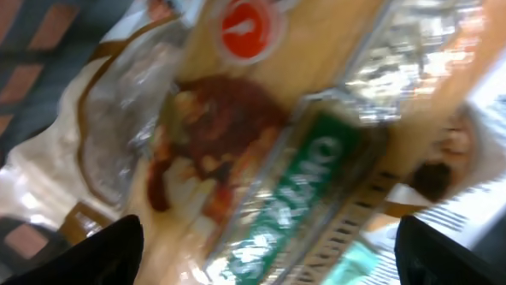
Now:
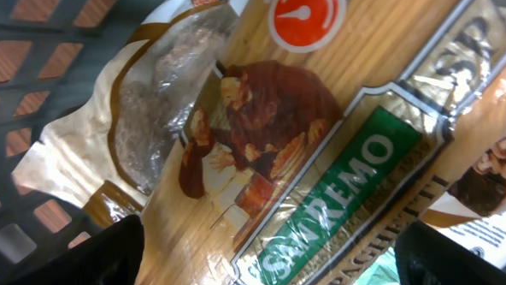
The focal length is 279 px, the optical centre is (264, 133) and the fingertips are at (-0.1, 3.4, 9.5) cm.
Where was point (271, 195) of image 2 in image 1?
[232, 201]
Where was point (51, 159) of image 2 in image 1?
[21, 183]
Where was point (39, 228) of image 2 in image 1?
[14, 254]
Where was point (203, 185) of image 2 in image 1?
[168, 198]
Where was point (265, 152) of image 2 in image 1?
[223, 162]
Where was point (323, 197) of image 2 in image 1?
[282, 198]
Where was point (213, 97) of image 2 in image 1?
[170, 110]
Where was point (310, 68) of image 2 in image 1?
[256, 78]
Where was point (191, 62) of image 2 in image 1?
[151, 76]
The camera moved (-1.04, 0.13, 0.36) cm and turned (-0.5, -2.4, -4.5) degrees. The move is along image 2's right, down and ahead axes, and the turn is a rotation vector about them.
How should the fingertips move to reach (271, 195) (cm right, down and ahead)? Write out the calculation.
Same point in image 1: (232, 201)
Lens distortion: small
With the camera's turn undone = (232, 201) rotated by (0.5, 2.4, 4.5) degrees = (239, 196)
Parallax in x = 239 − 271 = -32 px
Pixels from centre = 239 − 264 = -25 px
Depth = (focal length × move right − pixels from centre × move ahead) / parallax = (279 × (-1.04) − (-25) × 0.36) / (-32) = (-290.16 − (-9)) / (-32) = -281.16 / (-32) = 8.8 cm
Right of the camera = (x − centre x) × depth / focal length = (271 − 264) × 8.8 / 279 = 0.2 cm
Down from the camera = (y − centre y) × depth / focal length = (195 − 133) × 8.8 / 279 = 2.0 cm
Offset = (right, down, depth) − fingertips = (0.2, 2.0, 8.8) − (-0.1, 3.4, 9.5) = (0.3, -1.4, -0.7) cm
Would the fingertips close on that exact spot? maybe
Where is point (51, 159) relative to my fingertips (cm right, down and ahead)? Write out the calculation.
Same point in image 1: (21, 183)
Lens distortion: small
With the camera's turn undone = (21, 183) rotated by (0.5, 2.4, 4.5) degrees = (38, 161)
Parallax in x = 38 − 51 = -13 px
Pixels from centre = 38 − 264 = -226 px
Depth = (focal length × move right − pixels from centre × move ahead) / parallax = (279 × (-1.04) − (-226) × 0.36) / (-13) = (-290.16 − (-81.36)) / (-13) = -208.8 / (-13) = 16.1 cm
Right of the camera ≈ -12.5 cm
Down from the camera ≈ 1.6 cm
Offset = (right, down, depth) − fingertips = (-12.5, 1.6, 16.1) − (-0.1, 3.4, 9.5) = (-12.4, -1.8, 6.6) cm
Would the fingertips close on that exact spot? no
